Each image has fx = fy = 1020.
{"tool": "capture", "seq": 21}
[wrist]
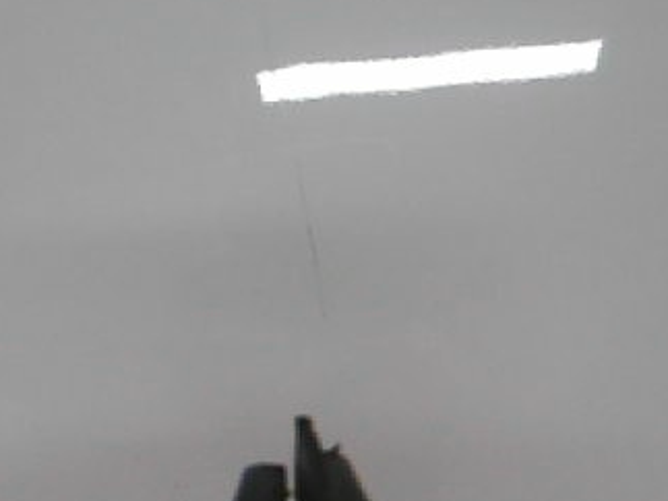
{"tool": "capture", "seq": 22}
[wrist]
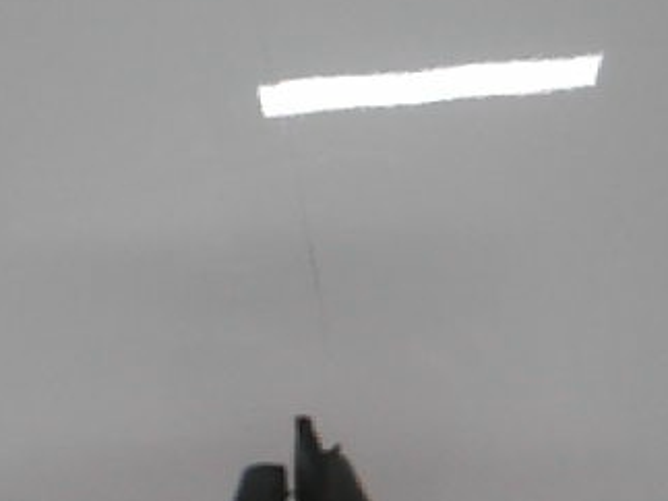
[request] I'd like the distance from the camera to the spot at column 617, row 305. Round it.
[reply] I'd estimate 31 cm.
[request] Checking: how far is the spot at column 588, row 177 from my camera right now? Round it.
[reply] I'd say 31 cm.
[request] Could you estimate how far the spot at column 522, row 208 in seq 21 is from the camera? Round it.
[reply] Somewhere near 31 cm.
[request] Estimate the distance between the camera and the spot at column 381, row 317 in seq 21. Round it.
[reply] Its depth is about 31 cm.
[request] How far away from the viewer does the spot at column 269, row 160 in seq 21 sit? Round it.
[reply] 31 cm, roughly.
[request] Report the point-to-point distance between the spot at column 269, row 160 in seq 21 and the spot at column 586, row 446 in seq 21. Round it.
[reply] Just about 13 cm.
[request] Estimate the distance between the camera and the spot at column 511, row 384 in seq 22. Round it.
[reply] It's about 31 cm away.
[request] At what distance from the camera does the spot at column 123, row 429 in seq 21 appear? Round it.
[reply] Looks like 31 cm.
